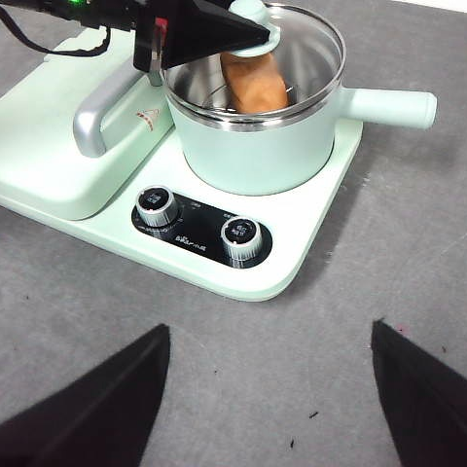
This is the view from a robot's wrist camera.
Prompt: How far does the hand need to go straight ahead to be even with the orange-brown potato at x=254, y=82?
Response: About 11.5 inches

Prompt: How far should you strafe to line up with the pot at x=252, y=146?
Response: Left: 0.6 inches

Prompt: gripper to the orange-brown potato at x=254, y=82: go left or go right?
Response: Left

Prompt: Which direction along the image's vertical axis must the gripper shift to point at the orange-brown potato at x=254, y=82?
Response: Up

Prompt: Does the TCP fall short of the pot at x=252, y=146 after 4 inches along its heading? Yes or no?
Response: Yes

